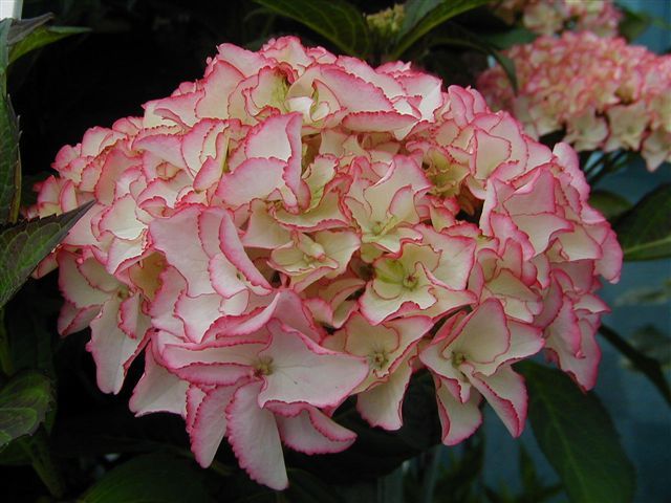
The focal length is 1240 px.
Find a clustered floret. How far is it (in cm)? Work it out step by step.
Pixel: (325, 255)
Endpoints: (27, 213), (619, 263)
Apparent span = sqrt((619 - 27)^2 + (263 - 213)^2) = 594 px
Real span: about 17.5 cm
Depth = focal length * real span / apparent span = 1240 * 17.5 / 594 = 36.5 cm
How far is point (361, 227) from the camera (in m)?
0.362
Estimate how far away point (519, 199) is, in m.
0.375
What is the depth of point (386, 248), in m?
0.357
